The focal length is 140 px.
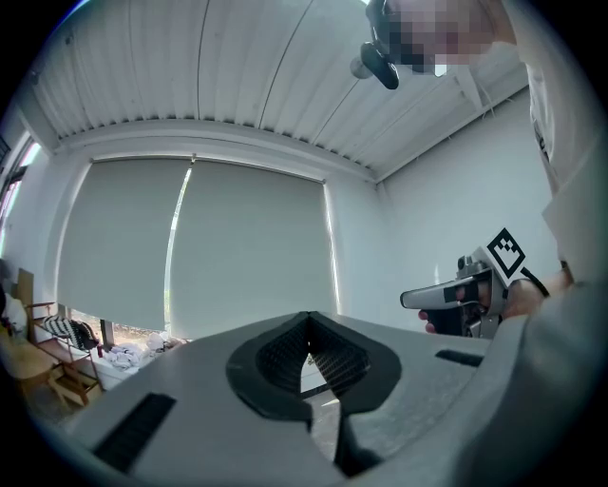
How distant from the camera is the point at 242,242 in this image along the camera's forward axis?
138.2cm

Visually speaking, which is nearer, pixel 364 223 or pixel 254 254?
pixel 254 254

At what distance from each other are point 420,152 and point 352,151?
103.6 centimetres

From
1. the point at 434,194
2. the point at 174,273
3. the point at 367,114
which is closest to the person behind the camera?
the point at 174,273

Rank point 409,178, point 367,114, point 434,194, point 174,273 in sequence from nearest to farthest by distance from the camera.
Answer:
point 174,273 → point 367,114 → point 434,194 → point 409,178

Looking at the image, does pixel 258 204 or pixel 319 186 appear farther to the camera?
pixel 319 186

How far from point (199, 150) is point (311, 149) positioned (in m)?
1.40

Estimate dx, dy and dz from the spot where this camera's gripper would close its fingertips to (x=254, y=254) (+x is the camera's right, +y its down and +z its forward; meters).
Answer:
(-0.533, 0.062, 1.291)

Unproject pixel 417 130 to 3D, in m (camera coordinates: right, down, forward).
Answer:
(1.554, -1.568, 1.388)

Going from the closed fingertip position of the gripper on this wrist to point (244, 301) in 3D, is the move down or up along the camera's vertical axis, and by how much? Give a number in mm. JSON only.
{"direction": "down", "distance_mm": 499}

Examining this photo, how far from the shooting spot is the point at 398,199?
6.952 ft

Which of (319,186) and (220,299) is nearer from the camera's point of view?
(220,299)

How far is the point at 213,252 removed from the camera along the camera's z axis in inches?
48.47

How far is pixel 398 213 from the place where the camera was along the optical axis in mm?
2119

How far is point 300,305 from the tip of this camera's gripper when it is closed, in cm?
150.0

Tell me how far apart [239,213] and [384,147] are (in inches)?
88.36

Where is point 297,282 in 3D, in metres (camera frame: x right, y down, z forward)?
(-0.089, 0.436, 1.530)

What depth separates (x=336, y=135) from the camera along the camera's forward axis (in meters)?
1.64

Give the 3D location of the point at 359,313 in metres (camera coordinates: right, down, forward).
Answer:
(0.638, 0.840, 1.553)

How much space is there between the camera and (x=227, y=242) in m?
1.31

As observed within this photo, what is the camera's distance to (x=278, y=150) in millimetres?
1611

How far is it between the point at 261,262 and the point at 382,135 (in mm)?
2282

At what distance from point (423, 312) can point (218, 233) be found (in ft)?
5.08

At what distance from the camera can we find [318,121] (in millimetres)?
1432

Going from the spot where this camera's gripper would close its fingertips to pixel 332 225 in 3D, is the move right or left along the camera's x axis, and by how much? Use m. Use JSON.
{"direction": "right", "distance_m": 0.340}

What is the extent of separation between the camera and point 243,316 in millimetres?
1206

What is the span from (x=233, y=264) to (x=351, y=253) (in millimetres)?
1325
